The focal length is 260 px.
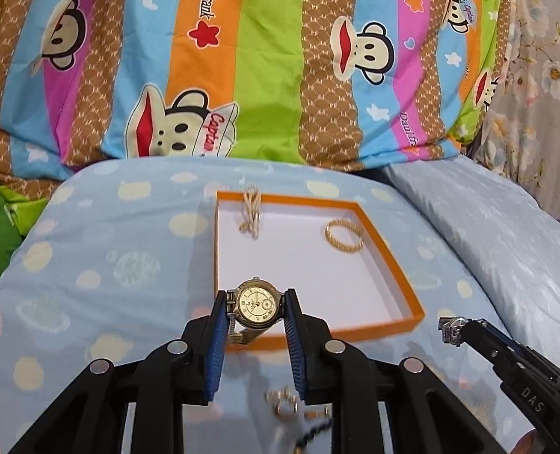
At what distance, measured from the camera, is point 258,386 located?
178 mm

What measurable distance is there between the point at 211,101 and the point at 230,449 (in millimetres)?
513

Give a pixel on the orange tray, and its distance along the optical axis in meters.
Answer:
[341,332], 0.200 meters

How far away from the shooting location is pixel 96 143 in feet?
1.25

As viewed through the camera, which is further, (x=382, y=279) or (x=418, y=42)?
(x=418, y=42)

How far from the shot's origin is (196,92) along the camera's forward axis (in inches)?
16.85

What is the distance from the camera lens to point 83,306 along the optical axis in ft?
0.61

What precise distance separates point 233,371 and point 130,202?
0.850 ft

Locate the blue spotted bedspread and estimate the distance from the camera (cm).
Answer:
(105, 294), 20.5 cm

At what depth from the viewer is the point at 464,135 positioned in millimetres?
811

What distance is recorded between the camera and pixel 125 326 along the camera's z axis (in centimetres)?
18.8

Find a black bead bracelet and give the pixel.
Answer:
[311,452]

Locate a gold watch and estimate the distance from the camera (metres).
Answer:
[257, 307], 0.108 metres

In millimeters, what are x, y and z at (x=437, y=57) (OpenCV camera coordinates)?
(533, -547, 611)

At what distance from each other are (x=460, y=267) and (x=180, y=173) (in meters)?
0.49

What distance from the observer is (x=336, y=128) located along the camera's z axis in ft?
1.78

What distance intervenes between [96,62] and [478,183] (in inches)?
42.74

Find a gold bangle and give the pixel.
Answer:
[344, 236]

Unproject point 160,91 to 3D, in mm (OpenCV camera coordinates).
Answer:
(-207, -245, 390)

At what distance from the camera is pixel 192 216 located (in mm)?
321

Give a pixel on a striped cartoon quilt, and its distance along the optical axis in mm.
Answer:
(255, 59), 459 mm

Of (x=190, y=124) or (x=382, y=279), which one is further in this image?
(x=190, y=124)

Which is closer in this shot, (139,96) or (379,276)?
(379,276)
